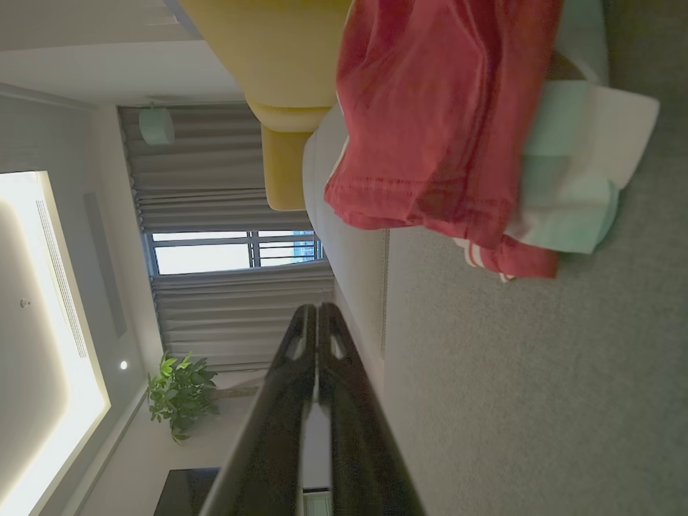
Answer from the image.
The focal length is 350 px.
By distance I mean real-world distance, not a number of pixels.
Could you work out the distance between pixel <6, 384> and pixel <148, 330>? 1.77m
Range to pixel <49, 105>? 2.63m
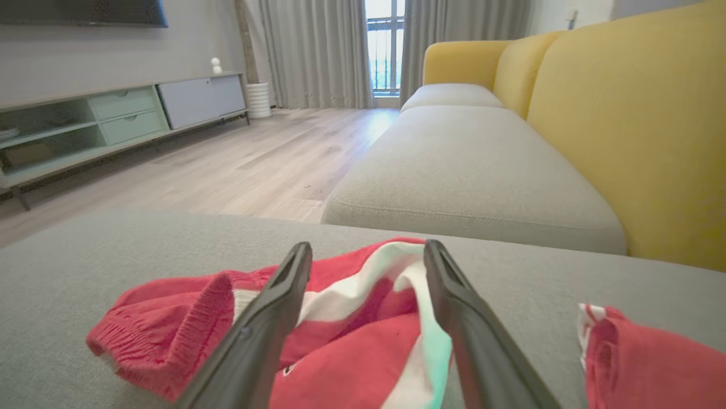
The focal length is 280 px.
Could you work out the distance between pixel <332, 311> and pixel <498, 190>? 0.46m
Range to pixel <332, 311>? 0.16m
